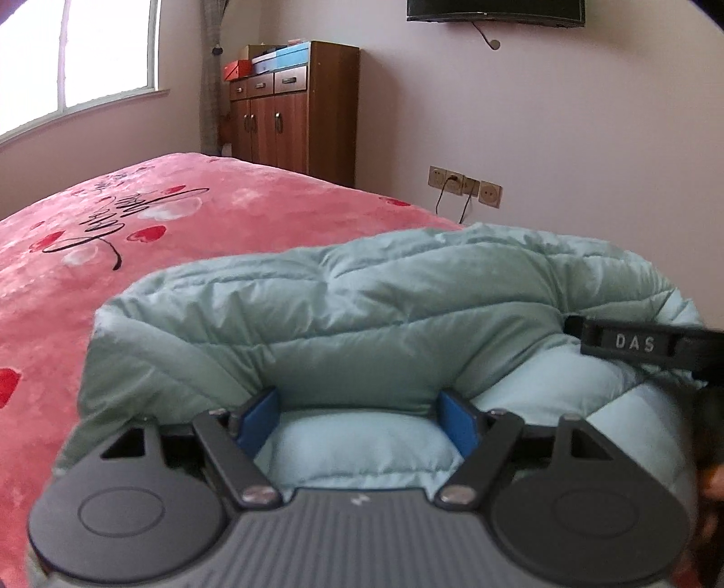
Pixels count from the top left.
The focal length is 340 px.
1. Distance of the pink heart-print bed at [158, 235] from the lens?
0.33 metres
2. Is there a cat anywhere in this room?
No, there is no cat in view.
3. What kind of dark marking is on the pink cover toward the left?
Black cursive-style lettering
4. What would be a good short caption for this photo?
Gripper at a padded garment in a bedroom
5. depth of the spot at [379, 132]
1.30 metres
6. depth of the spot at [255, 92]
1.38 metres
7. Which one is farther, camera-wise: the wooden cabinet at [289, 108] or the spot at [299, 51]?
the wooden cabinet at [289, 108]
